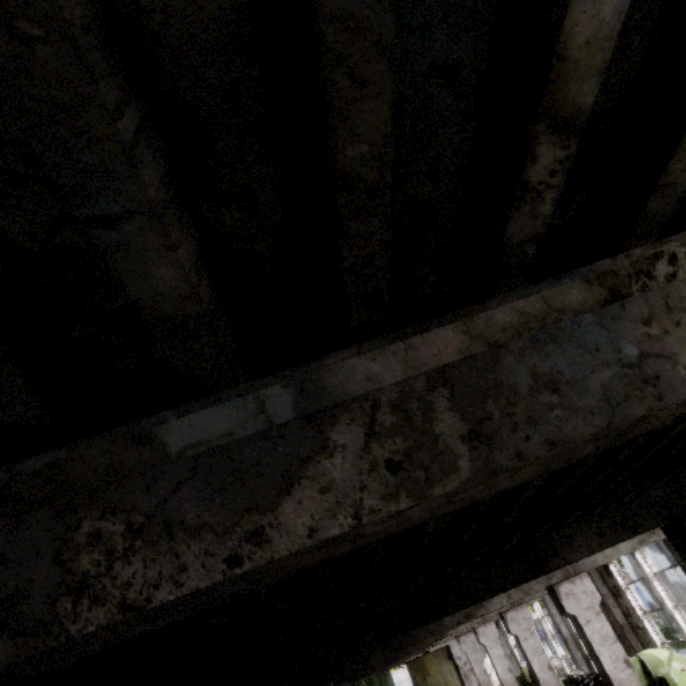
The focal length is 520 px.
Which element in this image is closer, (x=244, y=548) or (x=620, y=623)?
(x=244, y=548)

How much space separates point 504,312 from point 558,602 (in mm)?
12761

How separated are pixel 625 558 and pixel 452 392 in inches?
1645

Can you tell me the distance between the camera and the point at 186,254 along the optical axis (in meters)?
1.21

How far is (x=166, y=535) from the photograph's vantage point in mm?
1345

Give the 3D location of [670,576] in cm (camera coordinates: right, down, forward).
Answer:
(1889, 1335, 3208)

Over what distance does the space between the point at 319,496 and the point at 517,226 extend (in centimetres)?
96

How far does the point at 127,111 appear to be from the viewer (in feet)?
2.98

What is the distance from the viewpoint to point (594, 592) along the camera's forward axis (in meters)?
12.0

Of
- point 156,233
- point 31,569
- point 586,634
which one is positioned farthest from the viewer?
point 586,634

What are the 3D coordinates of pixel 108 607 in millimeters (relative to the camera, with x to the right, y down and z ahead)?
(-575, 639, 1306)

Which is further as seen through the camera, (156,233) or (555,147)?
(555,147)

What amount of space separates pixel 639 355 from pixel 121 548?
1.50m

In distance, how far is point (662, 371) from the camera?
4.99ft

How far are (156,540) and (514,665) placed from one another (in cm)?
3709

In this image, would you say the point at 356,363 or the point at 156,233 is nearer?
the point at 156,233

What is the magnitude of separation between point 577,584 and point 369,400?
12.8 meters

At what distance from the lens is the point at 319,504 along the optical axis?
1.39 metres

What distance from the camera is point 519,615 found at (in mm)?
17142

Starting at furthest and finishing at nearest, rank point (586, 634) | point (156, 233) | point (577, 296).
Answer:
point (586, 634) → point (577, 296) → point (156, 233)

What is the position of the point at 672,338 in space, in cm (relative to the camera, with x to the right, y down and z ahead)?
(95, -2, 154)

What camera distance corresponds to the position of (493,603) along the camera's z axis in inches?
473

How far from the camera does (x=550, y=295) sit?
1497 mm
